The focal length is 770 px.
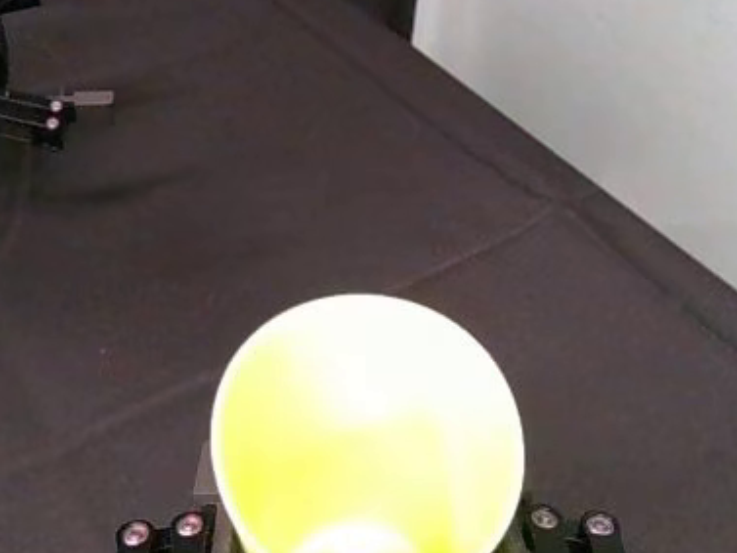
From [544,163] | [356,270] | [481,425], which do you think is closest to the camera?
[481,425]

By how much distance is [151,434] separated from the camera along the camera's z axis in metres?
0.33

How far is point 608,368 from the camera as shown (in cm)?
38.1

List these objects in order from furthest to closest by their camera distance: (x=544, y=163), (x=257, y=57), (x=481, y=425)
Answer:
(x=257, y=57)
(x=544, y=163)
(x=481, y=425)

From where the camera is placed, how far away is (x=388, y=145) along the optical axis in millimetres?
497

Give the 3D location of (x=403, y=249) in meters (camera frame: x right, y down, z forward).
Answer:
(0.019, -0.015, 0.429)

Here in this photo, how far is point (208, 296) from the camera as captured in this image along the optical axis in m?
0.39

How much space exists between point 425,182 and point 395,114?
7.4 cm

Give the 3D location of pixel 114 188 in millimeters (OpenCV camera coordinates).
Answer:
(-151, -52, 448)

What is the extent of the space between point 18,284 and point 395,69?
0.31 meters

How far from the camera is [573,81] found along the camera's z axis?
2.714ft

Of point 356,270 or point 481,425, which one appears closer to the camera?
point 481,425

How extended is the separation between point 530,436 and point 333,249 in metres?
0.15

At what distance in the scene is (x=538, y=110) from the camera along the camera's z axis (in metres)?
0.89

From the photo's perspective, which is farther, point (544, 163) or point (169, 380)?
point (544, 163)

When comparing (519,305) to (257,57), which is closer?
(519,305)

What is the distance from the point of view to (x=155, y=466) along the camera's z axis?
323mm

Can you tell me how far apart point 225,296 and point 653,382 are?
8.42 inches

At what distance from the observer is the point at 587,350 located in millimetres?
387

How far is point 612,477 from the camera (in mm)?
338

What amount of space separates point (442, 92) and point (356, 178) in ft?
0.39

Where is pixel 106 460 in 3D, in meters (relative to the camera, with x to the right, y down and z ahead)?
(-0.112, 0.079, 0.323)

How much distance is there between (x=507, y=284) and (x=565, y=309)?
0.03 m
